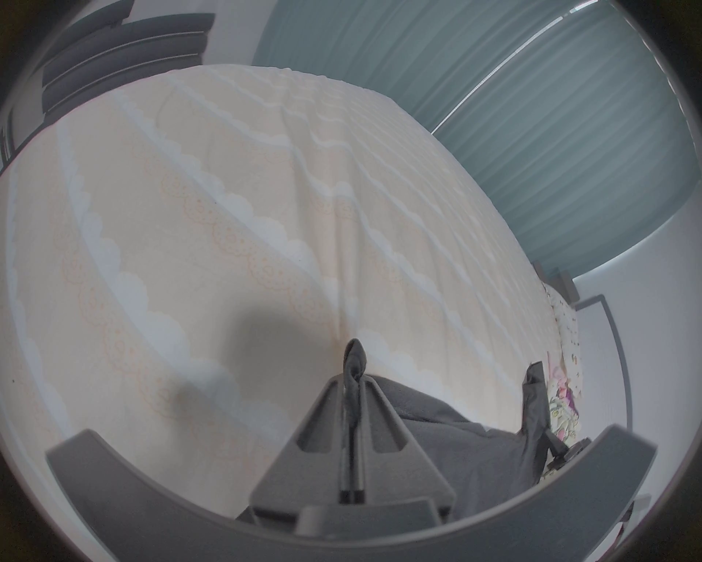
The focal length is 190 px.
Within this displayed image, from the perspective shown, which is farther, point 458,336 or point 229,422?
point 458,336

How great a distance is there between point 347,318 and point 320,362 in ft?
0.102

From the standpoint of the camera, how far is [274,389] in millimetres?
79

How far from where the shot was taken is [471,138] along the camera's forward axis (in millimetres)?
884

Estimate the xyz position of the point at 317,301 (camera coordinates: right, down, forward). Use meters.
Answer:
(-0.018, 0.012, 0.108)

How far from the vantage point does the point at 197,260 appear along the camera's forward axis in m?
0.082

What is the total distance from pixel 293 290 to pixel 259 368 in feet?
0.146

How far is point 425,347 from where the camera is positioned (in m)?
0.140

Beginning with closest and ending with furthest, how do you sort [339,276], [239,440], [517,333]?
[239,440] → [339,276] → [517,333]

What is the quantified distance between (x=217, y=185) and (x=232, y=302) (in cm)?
8.4

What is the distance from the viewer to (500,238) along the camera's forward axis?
511 millimetres

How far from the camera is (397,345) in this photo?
0.415ft

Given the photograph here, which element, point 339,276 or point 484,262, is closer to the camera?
point 339,276

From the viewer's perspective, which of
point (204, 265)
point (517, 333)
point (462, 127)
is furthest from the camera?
point (462, 127)

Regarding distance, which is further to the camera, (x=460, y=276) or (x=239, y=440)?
(x=460, y=276)

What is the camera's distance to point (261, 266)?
99 mm

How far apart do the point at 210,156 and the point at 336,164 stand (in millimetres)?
117

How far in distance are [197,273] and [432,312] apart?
17.4 centimetres

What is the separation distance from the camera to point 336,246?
0.132 meters

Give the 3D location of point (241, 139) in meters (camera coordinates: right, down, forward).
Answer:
(-0.097, -0.127, 0.132)

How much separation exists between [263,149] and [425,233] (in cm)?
18.8

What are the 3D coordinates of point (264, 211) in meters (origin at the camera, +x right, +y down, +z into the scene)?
(-0.055, -0.045, 0.113)

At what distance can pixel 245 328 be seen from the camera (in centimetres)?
8.3
